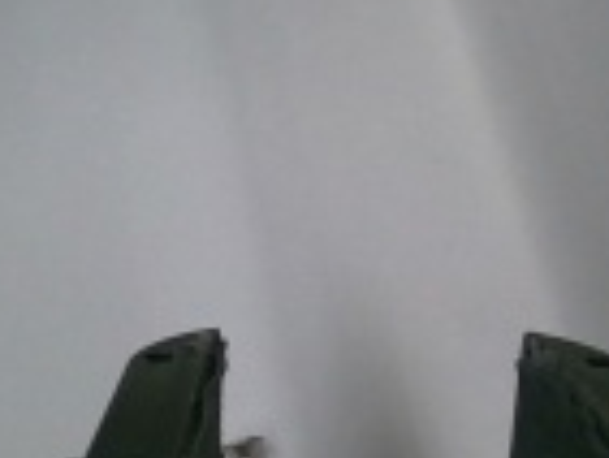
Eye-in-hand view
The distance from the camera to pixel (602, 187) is 16 cm.
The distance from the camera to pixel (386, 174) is 17 cm.
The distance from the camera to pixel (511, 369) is 15 cm.
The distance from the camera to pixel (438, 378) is 15 cm.
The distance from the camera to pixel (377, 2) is 18 cm.
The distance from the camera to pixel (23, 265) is 17 cm.
